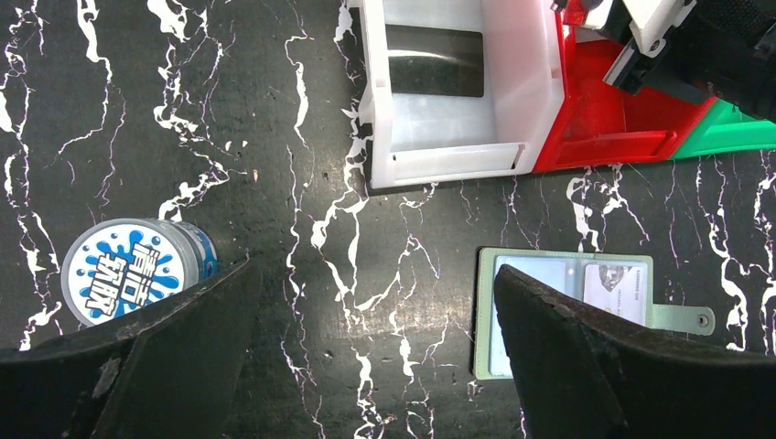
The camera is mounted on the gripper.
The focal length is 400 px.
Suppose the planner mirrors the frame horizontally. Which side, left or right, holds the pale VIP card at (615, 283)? left
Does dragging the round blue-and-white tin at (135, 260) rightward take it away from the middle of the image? no
